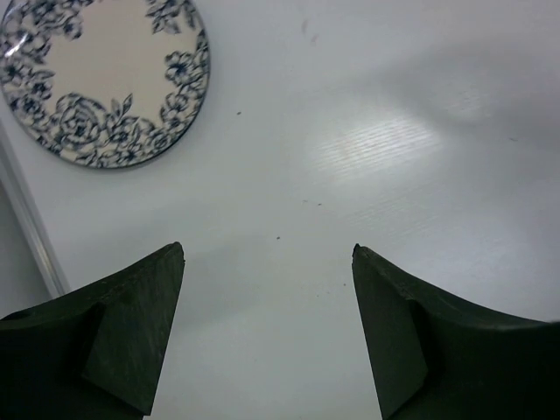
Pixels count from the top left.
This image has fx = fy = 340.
1. From this vantage point, how far off is the spot at (138, 194)? Answer in a sentence.
It's 37.8 centimeters away.
2. Give an estimate of the distance between the spot at (519, 262) and the spot at (195, 238). Tell me briefly.
About 37.2 centimeters, straight-line.
3. How far would I have to move to get from the spot at (157, 114) to the spot at (138, 194) in a straight line? Answer in a sentence.
I'd say 9.0 centimeters.
4. Checking: how far is the spot at (519, 262) from my camera right now? Answer in a sentence.
It's roughly 39.2 centimeters from the lens.
